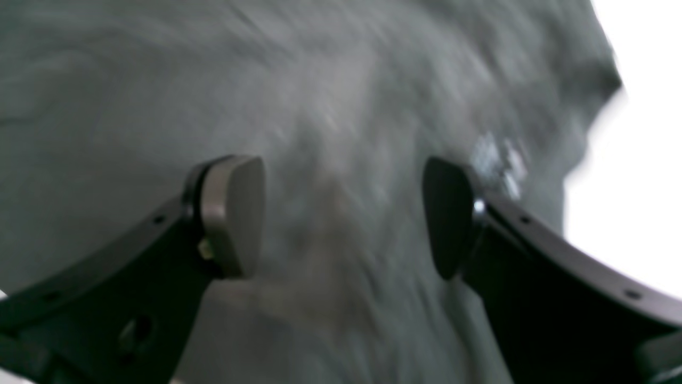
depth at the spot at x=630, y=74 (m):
0.207
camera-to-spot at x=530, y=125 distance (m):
0.207
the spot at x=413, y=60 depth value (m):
0.222
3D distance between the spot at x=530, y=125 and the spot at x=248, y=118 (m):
0.208
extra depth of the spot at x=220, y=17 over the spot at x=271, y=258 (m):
0.035
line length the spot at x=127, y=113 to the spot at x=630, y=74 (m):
0.382
